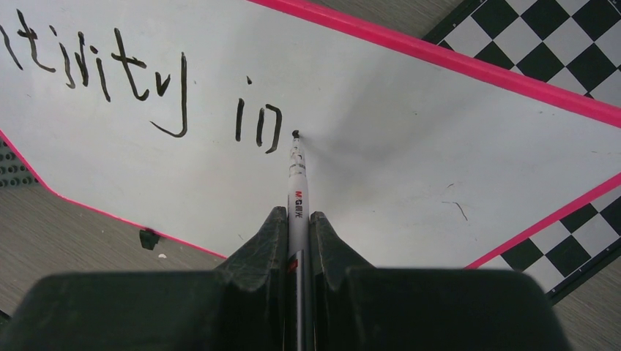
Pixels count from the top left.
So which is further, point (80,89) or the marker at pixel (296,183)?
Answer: Point (80,89)
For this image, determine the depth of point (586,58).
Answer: About 330 mm
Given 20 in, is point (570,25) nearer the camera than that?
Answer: Yes
